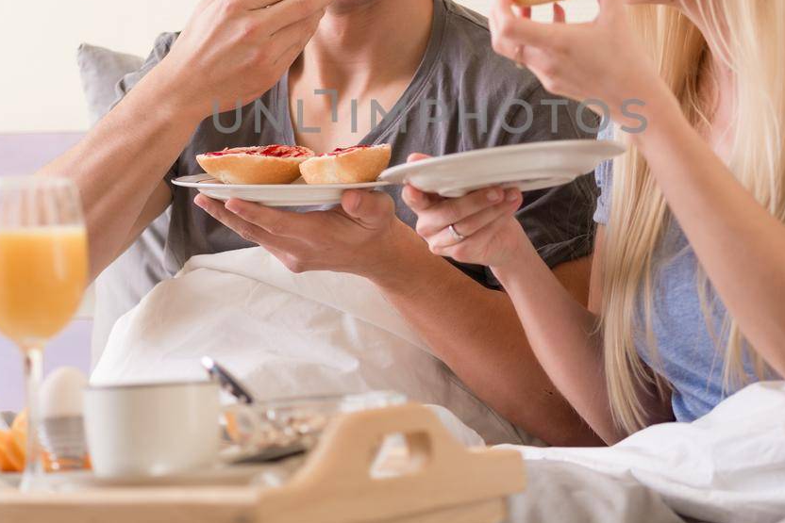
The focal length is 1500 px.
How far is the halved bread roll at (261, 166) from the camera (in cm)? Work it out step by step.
Opposite edges: (196, 156), (309, 156)
Physical span ≈ 14.8 cm
Span in the image = 309 − 196 = 113 px
Depth = focal length × physical span ÷ span in the image = 1500 × 14.8 ÷ 113 = 196.5 cm
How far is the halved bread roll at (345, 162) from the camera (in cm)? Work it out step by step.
Opposite edges: (299, 168), (389, 163)
Physical span ≈ 11.4 cm
Span in the image = √((389 − 299)² + (168 − 163)²) = 90 px
Depth = focal length × physical span ÷ span in the image = 1500 × 11.4 ÷ 90 = 190.0 cm
